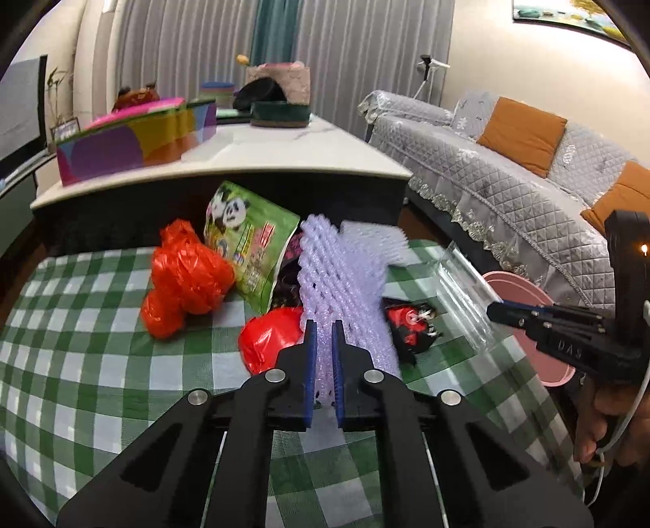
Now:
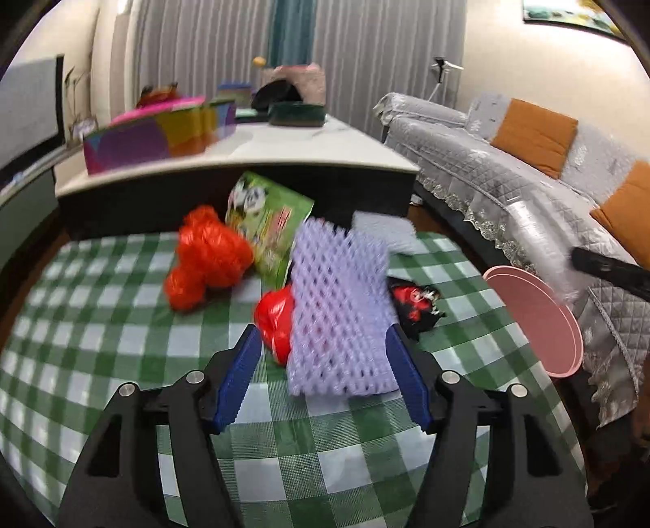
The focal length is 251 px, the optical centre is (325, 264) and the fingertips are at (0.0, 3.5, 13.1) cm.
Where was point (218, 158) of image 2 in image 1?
[196, 164]
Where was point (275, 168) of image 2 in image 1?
[256, 175]
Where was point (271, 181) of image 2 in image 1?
[252, 193]
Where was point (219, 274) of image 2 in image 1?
[197, 301]
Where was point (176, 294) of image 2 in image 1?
[153, 322]
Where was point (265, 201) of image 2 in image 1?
[246, 215]
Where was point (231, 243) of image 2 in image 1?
[209, 266]
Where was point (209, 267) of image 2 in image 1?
[187, 294]
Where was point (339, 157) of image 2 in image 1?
[323, 162]
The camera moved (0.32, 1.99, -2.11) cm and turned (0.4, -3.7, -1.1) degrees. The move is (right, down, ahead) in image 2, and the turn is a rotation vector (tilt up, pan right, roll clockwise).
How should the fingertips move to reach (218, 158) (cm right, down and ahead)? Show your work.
Same point in image 1: (196, 164)
Lens distortion: too large to triangulate
Estimated depth ~ 27.7 cm
Right of the camera ~ -13.6 cm
Down from the camera ~ -13.6 cm
Offset = (right, down, depth) - fingertips = (-13.6, -13.6, 27.7) - (0.0, 3.5, 13.1) = (-13.6, -17.1, 14.6) cm
If I closed now, would that point be between the fingertips? no
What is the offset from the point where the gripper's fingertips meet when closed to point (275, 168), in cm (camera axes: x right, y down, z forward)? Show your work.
Same point in image 1: (256, 175)
Lens distortion: too large to triangulate
Estimated depth ~ 28.3 cm
Right of the camera ~ -6.1 cm
Down from the camera ~ -11.7 cm
Offset = (right, down, depth) - fingertips = (-6.1, -11.7, 28.3) - (0.0, 3.5, 13.1) = (-6.1, -15.2, 15.2) cm
If I closed now, would that point be between the fingertips? no
